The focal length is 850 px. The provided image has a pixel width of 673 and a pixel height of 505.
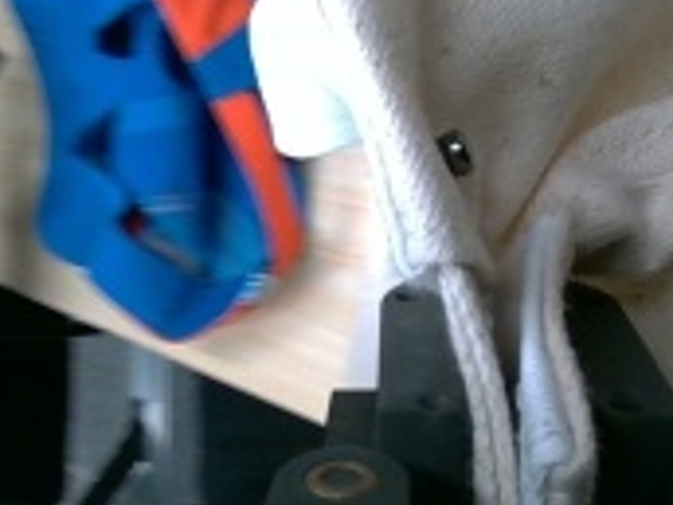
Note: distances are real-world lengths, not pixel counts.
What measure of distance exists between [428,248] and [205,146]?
30.5 cm

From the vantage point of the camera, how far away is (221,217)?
0.41 m

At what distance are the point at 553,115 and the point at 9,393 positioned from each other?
5.329ft

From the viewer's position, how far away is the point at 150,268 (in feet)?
1.33

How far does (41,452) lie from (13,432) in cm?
6.9

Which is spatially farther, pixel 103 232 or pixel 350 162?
pixel 103 232

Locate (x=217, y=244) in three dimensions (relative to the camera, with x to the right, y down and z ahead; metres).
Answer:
(-0.055, -0.003, 0.410)

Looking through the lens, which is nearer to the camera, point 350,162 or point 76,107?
point 350,162

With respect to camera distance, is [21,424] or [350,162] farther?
[21,424]

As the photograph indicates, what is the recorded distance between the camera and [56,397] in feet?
5.41

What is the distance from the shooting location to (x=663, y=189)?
119mm

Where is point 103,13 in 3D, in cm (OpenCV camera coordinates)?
(-10.3, -10.6, 39.7)

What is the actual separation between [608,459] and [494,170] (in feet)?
0.15

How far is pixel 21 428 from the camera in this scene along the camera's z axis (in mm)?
1616

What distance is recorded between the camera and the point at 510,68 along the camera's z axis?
0.11 meters

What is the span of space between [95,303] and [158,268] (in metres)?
0.12

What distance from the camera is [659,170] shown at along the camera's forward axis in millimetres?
120

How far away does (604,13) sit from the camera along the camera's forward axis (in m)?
0.11

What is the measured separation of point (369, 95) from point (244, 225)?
0.30m

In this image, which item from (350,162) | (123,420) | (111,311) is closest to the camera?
(350,162)

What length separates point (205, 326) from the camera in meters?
0.40

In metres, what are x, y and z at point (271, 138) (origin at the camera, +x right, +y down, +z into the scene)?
(-0.024, -0.045, 0.343)

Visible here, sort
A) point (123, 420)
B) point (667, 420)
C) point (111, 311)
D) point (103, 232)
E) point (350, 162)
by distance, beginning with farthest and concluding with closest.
point (123, 420)
point (111, 311)
point (103, 232)
point (350, 162)
point (667, 420)
